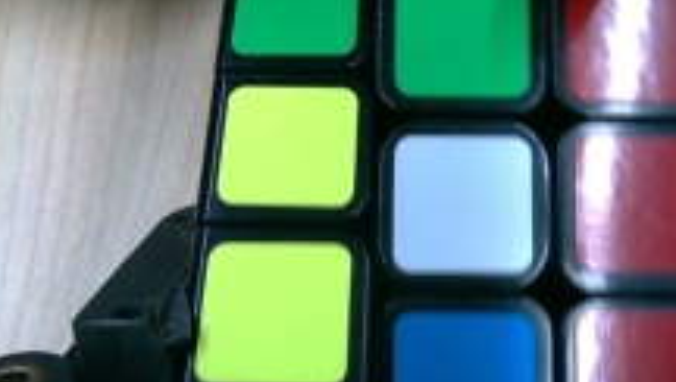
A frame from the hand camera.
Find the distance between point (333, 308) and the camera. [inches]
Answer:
2.5
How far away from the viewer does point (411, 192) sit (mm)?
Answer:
66
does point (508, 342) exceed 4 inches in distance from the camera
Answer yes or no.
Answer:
No
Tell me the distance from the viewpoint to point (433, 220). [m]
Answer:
0.065
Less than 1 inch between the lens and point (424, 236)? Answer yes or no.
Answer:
No
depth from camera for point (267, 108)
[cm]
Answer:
7.2
